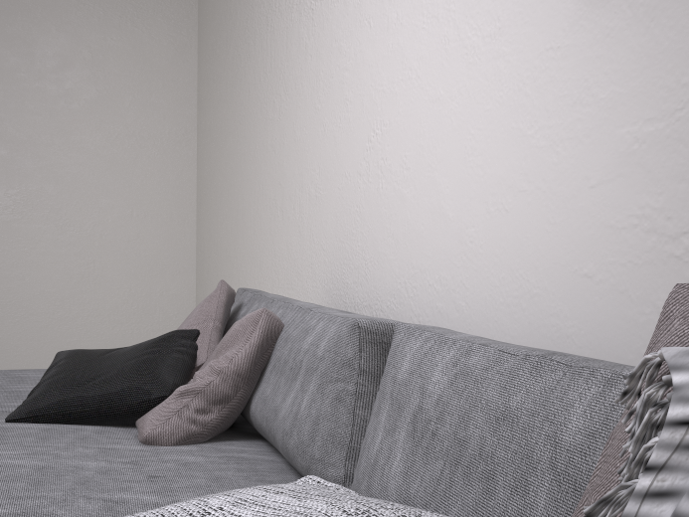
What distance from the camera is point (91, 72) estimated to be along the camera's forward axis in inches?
231

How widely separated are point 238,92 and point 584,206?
332cm

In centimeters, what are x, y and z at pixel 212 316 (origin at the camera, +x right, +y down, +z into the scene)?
(-36, 16, 242)

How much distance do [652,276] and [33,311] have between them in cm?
515

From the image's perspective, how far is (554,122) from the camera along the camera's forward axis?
4.97ft

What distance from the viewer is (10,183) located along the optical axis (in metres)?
5.72

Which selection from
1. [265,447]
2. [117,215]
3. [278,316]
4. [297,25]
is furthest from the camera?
[117,215]

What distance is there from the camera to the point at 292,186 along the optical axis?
335 cm

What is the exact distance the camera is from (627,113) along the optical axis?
1313 millimetres

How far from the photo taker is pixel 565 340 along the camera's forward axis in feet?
4.81

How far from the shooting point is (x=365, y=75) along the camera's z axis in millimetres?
2514

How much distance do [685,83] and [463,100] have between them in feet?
2.35

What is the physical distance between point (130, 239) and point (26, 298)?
0.78 metres

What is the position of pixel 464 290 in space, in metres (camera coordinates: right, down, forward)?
(0.25, 0.07, 1.85)

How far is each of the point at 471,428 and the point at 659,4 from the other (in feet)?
2.18

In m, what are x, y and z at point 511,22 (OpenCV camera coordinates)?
(0.31, -0.44, 1.67)

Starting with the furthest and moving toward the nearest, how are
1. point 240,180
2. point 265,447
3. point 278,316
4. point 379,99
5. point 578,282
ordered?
point 240,180, point 379,99, point 278,316, point 265,447, point 578,282

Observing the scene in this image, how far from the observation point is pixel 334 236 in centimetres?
279

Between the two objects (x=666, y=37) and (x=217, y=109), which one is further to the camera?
(x=217, y=109)

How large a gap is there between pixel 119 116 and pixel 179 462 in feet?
15.0

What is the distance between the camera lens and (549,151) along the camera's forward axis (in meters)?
1.53

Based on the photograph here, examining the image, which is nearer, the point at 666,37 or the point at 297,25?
the point at 666,37

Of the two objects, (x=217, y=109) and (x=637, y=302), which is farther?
(x=217, y=109)
